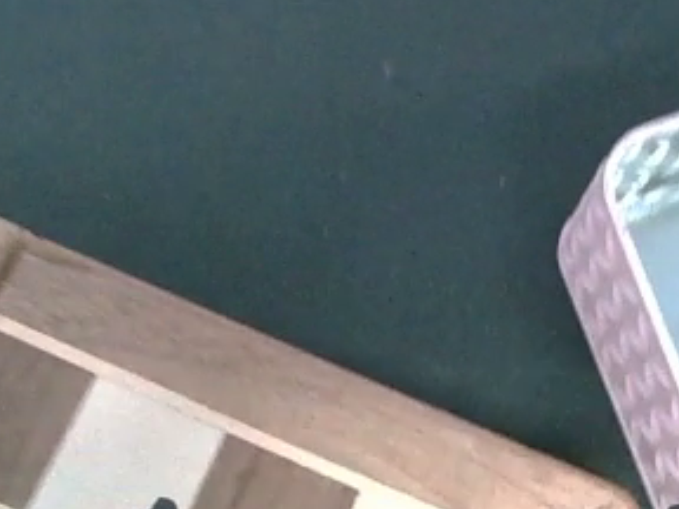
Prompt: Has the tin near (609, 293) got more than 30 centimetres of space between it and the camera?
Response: no

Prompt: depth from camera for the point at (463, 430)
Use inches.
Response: roughly 7.5 inches

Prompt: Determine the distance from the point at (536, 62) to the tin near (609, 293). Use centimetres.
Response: roughly 7.7 centimetres

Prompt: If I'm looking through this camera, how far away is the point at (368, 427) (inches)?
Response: roughly 7.5 inches

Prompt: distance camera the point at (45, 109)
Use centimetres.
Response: roughly 24.3 centimetres

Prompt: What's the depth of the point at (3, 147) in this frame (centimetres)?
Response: roughly 24.1 centimetres

